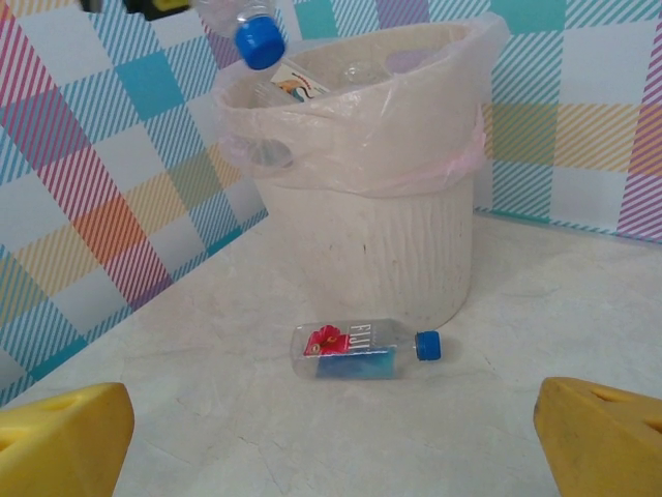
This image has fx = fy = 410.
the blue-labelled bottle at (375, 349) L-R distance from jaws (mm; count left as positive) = -48
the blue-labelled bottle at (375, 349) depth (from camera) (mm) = 418
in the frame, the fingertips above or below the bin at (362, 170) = below
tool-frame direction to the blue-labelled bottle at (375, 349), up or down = down
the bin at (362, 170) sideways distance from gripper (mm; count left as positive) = -27
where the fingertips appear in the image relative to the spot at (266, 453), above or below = above
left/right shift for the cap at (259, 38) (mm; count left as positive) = 44
